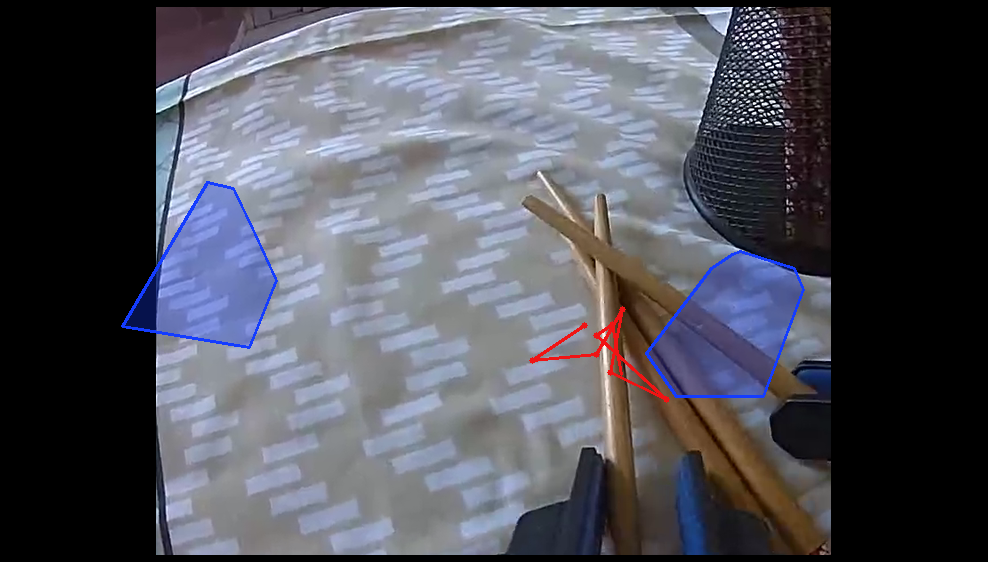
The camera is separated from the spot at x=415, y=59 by 24.5 cm.
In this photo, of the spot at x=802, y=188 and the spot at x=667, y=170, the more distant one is the spot at x=667, y=170.
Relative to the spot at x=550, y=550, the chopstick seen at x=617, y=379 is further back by 5.0 cm.
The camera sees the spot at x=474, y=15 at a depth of 26.4 cm.
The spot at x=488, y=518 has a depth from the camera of 11.8 cm.
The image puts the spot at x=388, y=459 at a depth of 12.9 cm.
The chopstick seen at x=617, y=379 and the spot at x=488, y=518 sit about 4.7 cm from each other.
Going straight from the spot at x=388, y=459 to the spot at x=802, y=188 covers 13.8 cm.
